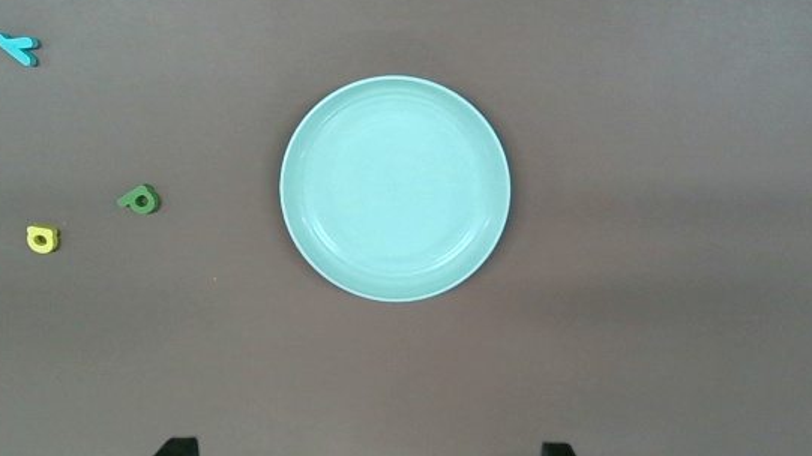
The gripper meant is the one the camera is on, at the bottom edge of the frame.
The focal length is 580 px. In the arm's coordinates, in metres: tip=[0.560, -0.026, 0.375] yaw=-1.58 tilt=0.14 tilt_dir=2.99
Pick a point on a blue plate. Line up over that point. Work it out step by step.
Blue plate: at (395, 180)
Where the gripper would land: (405, 205)
Offset right in the image ≈ -0.009 m
Offset up in the image ≈ 0.022 m
Image right, in the arm's axes = (cos(yaw), sin(yaw)) = (cos(-1.58), sin(-1.58)) = (-0.009, -1.000)
Image up, in the arm's axes = (-sin(yaw), cos(yaw)) = (1.000, -0.009)
Move = offset right · image right + offset up · image up = -0.009 · (-0.009, -1.000) + 0.022 · (1.000, -0.009) = (0.022, 0.009) m
New position = tip + move = (0.560, -0.026) + (0.022, 0.009) = (0.582, -0.017) m
Length of the move = √(0.022² + 0.009²) = 0.024 m
Lined up before the move (within 0.02 m)? 0.024 ≥ 0.02, so no
